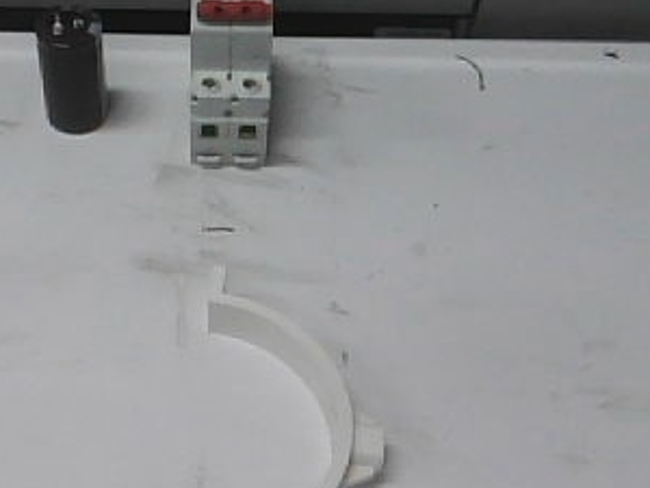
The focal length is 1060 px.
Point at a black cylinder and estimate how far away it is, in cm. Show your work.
Location: (70, 35)
Opposite edges: (66, 8), (76, 134)
Size in pixels = √((76 − 66)² + (134 − 8)²) = 126 px
Actual size ≈ 5.7 cm
Depth = focal length × actual size / size in pixels = 1060 × 5.7 / 126 = 48.0 cm
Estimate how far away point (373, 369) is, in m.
0.432
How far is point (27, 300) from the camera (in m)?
0.454
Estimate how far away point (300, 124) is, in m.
0.514
